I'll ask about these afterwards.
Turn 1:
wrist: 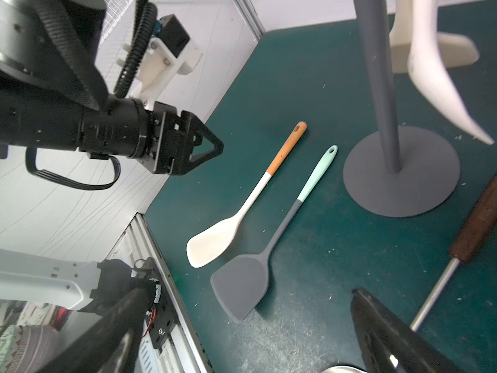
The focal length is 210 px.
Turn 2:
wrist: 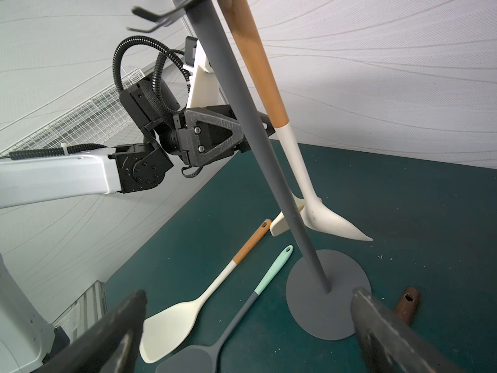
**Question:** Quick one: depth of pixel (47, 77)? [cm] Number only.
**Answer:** 49.8

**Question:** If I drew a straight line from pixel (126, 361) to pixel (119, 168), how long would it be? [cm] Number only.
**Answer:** 26.3

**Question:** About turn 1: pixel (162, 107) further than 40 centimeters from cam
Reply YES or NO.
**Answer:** NO.

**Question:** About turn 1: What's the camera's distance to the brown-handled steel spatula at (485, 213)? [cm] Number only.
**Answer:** 23.1

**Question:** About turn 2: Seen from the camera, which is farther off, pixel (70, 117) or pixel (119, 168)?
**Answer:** pixel (70, 117)

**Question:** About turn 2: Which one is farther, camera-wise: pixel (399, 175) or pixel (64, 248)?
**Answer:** pixel (64, 248)

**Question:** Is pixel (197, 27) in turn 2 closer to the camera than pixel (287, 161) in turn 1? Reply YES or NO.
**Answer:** YES.

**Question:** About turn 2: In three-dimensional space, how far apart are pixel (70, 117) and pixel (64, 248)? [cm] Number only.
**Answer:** 35.8

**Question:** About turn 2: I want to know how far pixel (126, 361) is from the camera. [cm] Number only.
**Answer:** 8.2

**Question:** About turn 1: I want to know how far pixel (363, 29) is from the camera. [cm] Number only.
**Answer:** 16.4

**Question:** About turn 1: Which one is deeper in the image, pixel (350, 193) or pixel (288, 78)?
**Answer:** pixel (288, 78)

